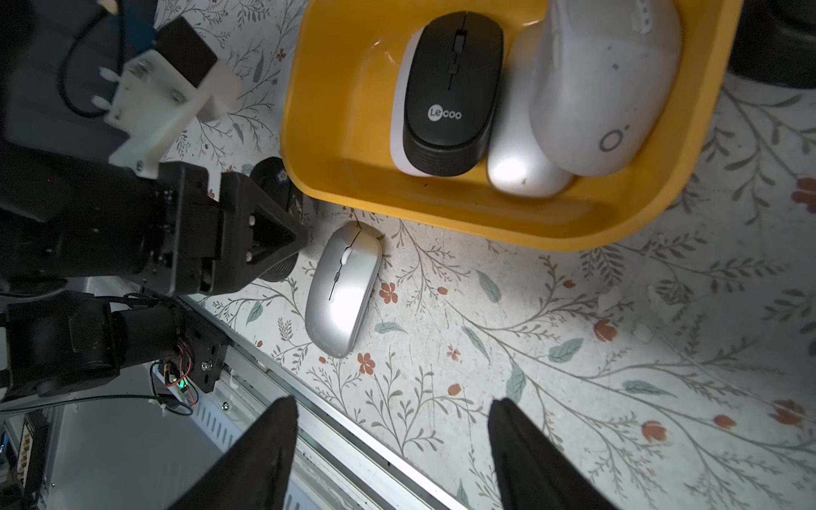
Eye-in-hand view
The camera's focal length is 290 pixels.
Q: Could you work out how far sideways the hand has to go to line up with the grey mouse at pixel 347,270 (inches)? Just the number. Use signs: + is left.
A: 2
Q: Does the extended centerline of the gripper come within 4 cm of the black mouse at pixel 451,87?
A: no
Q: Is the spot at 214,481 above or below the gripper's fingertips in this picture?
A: below
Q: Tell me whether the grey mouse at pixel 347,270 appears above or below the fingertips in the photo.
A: above
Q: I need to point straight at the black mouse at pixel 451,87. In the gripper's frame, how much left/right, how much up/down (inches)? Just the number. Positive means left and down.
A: -1, -4
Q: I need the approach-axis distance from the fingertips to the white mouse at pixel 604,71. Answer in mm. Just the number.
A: 92
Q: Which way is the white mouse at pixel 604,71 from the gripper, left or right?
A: right
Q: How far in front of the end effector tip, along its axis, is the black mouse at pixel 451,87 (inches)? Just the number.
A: 6
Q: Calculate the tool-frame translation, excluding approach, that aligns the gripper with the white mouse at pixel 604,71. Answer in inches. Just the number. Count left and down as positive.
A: -4, -4
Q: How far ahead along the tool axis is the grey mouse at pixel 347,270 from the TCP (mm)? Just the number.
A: 150
